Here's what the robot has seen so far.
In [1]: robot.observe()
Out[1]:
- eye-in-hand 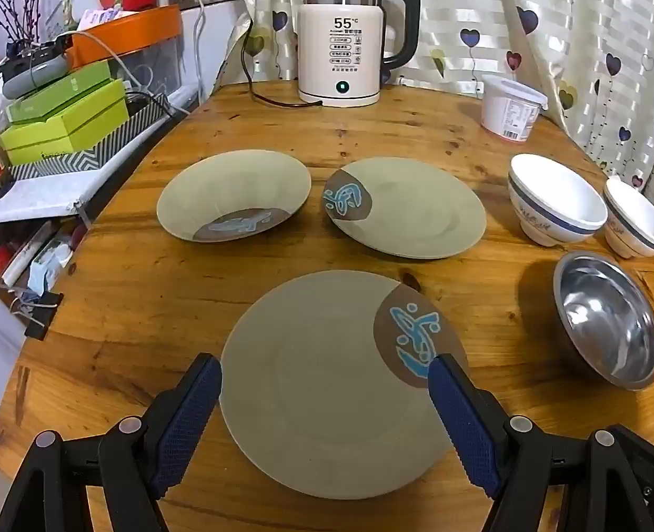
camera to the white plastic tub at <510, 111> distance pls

40.5 cm

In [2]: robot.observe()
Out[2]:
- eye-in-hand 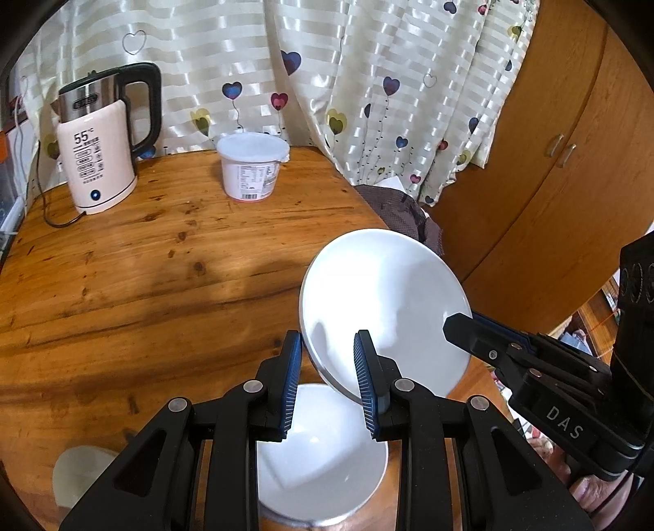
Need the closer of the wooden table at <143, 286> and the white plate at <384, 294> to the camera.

the white plate

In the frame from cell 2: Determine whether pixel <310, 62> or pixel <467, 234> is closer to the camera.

pixel <310, 62>

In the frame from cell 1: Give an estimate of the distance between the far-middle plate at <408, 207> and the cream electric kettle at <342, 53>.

30.7 cm

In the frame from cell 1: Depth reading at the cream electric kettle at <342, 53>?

42.3 cm

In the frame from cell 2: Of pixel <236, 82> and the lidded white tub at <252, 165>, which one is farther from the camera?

pixel <236, 82>

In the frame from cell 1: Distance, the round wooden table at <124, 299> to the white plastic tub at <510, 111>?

55.6 cm

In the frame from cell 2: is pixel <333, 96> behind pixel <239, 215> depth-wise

yes

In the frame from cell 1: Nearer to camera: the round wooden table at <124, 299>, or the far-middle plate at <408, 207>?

the round wooden table

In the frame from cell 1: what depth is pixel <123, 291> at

23.3 cm

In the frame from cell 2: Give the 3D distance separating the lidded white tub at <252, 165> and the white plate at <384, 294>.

28.2 cm

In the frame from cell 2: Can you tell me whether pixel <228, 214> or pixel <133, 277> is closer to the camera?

pixel <133, 277>

